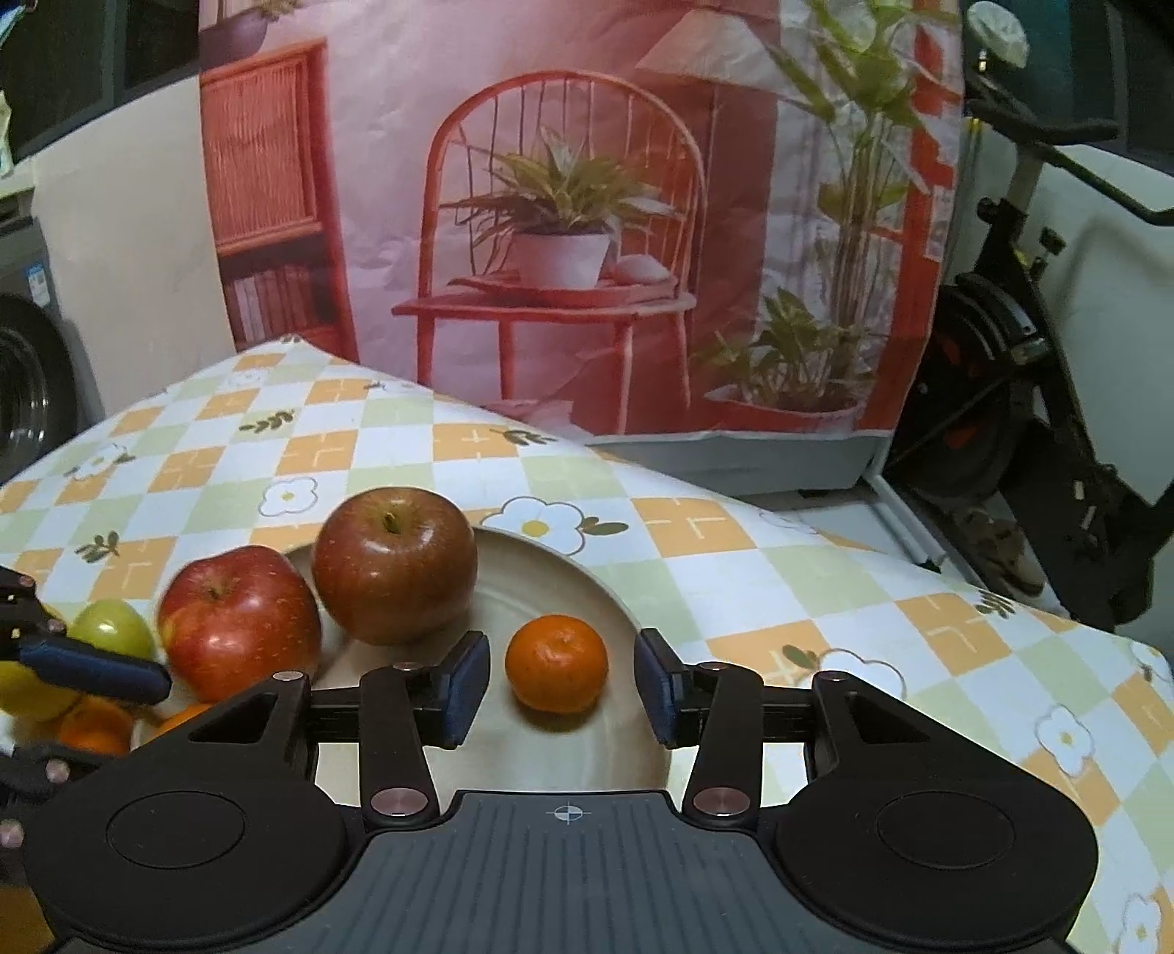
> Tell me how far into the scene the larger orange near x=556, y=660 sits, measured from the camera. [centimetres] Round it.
Approximately 18 centimetres.
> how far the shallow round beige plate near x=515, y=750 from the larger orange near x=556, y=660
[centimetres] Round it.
Approximately 4 centimetres.
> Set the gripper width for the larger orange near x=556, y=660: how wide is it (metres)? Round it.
Approximately 0.04 metres.
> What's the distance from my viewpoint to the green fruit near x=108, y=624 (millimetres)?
Approximately 163 millimetres.
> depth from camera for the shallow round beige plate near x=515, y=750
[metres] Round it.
Approximately 0.18 metres.
